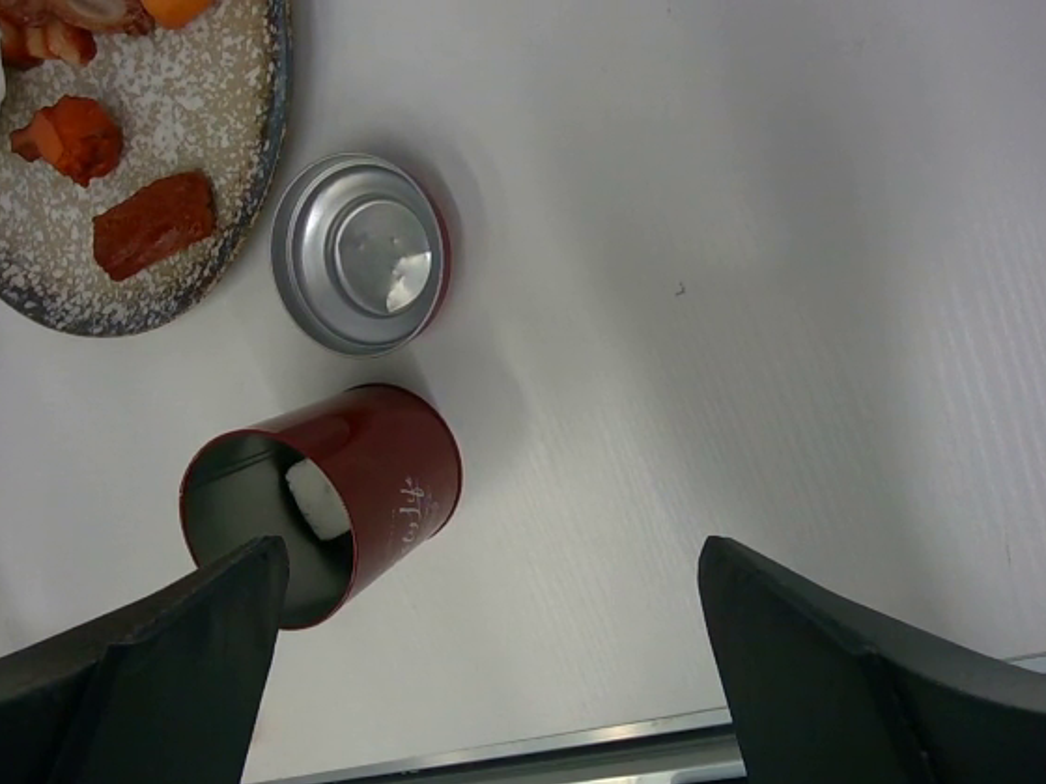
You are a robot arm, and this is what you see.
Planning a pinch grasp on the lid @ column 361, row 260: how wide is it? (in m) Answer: 0.081 meters
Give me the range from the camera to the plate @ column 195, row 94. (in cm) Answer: 34.9 centimeters
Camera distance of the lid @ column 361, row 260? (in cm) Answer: 34.9 centimeters
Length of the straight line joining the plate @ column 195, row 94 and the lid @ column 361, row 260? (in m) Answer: 0.114 meters
